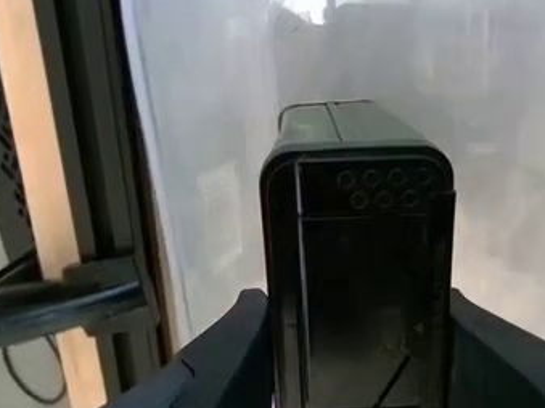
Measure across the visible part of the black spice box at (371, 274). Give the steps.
Actual size: about 3.0 cm
Opposite edges: (267, 279), (448, 272)
Size in pixels = sqrt((448 - 267)^2 + (279 - 272)^2) = 181 px
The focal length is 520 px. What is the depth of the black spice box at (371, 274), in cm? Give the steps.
Distance from the camera = focal length * actual size / size in pixels = 520 * 3.0 / 181 = 8.6 cm
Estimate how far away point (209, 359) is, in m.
0.073
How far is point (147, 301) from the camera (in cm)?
17.3
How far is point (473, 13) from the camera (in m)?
0.153
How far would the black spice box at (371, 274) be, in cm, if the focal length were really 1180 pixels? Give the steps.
Distance from the camera = focal length * actual size / size in pixels = 1180 * 3.0 / 181 = 19.6 cm
